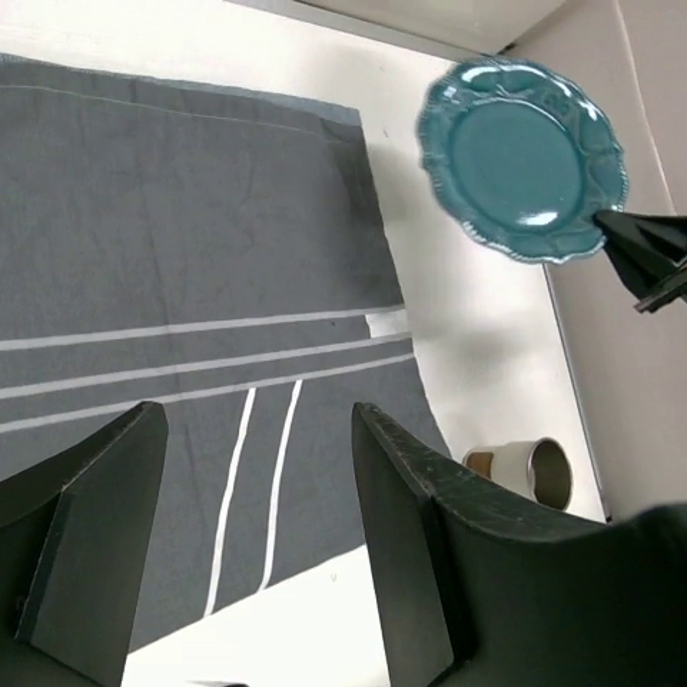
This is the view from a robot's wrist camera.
Query: For a two-finger grasp, how wide is the teal plate in cm? Reply in plain English.
Result: Close to 19.6 centimeters.
Query: What is the distance between the camera and the cup in cm? Reply in plain English.
Result: That's 57.3 centimeters.
Query: Judging from the image, how far is the teal plate located at column 523, row 156 from the cup located at column 533, row 468 in cm? Reply in plain English.
Result: Close to 30.8 centimeters.
Query: How far is the teal plate from me, looking through this camera in cm? Reply in plain English.
Result: About 50.6 centimeters.
